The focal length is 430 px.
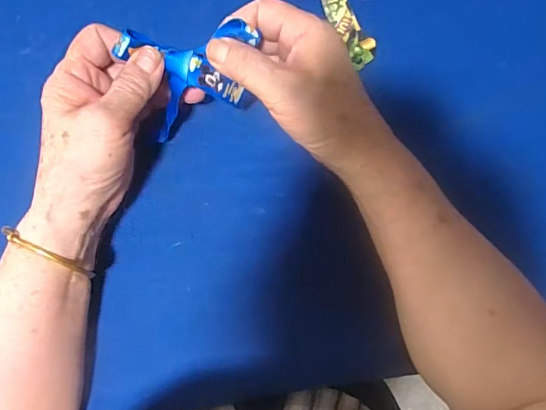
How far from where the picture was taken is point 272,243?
35.7cm

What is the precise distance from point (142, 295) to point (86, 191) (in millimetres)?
104

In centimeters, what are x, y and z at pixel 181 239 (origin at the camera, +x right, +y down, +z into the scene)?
(-7.3, 2.8, 34.2)

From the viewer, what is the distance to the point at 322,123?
268 mm

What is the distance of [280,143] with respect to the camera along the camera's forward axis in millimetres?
350

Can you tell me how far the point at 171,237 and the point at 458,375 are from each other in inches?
9.12

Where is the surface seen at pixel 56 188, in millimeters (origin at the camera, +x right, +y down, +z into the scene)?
(-133, -10, 260)

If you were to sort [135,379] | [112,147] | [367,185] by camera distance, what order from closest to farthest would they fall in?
[112,147]
[367,185]
[135,379]

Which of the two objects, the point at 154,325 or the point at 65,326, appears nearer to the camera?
the point at 65,326

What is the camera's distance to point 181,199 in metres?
0.346

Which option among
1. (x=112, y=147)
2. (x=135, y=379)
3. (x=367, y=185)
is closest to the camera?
(x=112, y=147)

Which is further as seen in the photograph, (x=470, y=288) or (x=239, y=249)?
(x=239, y=249)

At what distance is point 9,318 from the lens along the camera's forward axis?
0.858 ft

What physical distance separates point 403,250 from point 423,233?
20 mm

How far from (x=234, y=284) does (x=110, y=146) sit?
0.490ft

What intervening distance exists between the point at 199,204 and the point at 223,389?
150 mm

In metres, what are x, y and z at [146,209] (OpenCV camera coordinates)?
(-0.102, 0.004, 0.342)

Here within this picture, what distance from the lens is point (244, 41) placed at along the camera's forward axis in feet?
0.929

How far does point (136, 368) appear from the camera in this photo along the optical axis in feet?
1.068

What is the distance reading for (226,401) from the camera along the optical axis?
13.44 inches

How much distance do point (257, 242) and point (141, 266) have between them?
9.5 cm

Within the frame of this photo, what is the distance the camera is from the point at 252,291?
353mm

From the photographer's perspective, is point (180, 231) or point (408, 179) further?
point (180, 231)
